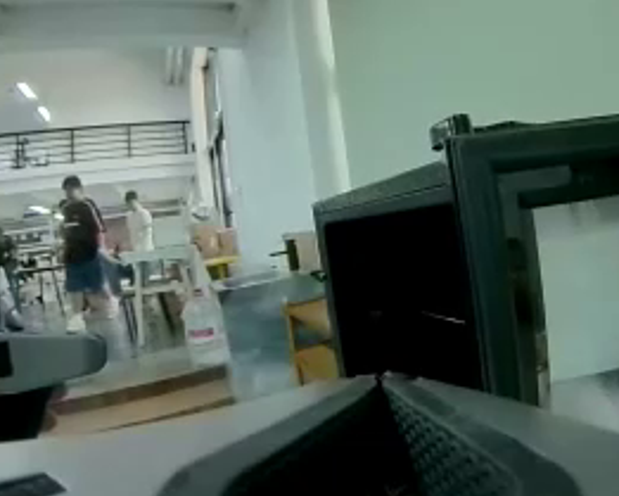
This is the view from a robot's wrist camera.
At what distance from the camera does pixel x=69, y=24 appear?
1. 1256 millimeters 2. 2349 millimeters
2
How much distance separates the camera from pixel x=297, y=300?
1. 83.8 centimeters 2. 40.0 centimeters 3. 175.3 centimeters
3
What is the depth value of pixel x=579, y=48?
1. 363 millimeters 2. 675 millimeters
2
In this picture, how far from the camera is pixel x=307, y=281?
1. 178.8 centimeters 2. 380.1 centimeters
1
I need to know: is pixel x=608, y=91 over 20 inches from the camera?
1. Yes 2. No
1
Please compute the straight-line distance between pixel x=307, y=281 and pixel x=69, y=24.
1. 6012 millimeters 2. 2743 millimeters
2
